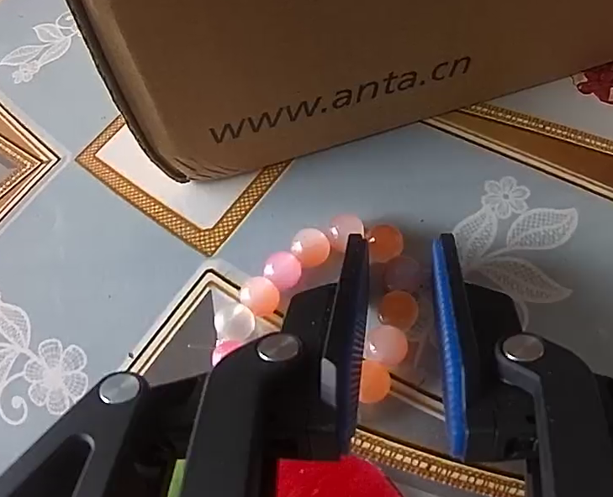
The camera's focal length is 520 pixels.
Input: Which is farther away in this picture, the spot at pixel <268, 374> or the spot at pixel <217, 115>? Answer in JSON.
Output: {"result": "spot at pixel <217, 115>"}
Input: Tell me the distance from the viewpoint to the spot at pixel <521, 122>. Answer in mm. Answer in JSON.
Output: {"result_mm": 149}
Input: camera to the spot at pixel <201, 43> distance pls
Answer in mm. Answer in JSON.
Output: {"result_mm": 107}
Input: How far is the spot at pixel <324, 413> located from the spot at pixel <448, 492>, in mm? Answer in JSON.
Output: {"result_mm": 49}
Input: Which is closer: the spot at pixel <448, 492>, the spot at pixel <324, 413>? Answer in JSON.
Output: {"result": "spot at pixel <324, 413>"}
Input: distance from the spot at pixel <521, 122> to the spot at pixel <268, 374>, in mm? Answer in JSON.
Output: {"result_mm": 116}
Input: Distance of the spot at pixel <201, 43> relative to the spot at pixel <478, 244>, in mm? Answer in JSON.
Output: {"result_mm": 86}
